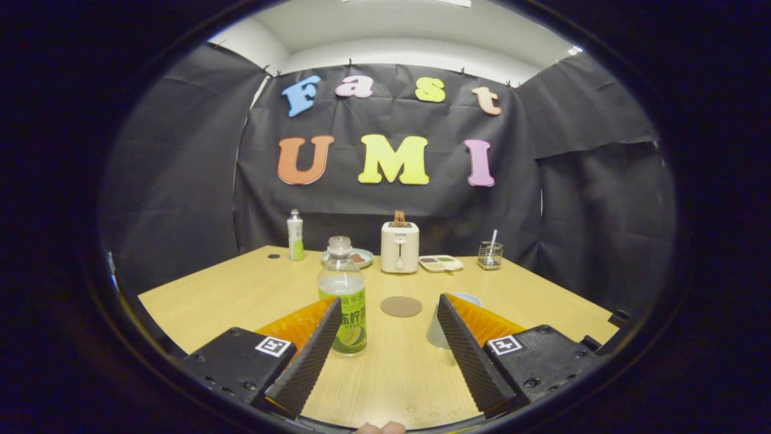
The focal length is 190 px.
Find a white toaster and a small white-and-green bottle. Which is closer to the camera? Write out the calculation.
White toaster: at (400, 246), depth ≈ 59.5 cm
Small white-and-green bottle: at (295, 235), depth ≈ 66.6 cm
Comparison: 59.5 < 66.6
Answer: white toaster
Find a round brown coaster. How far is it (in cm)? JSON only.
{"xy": [401, 306], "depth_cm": 40.2}
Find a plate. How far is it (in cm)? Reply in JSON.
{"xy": [360, 257], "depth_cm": 73.4}
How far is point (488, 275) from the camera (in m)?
0.575
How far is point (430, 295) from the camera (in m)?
0.460
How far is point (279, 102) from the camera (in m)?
0.843
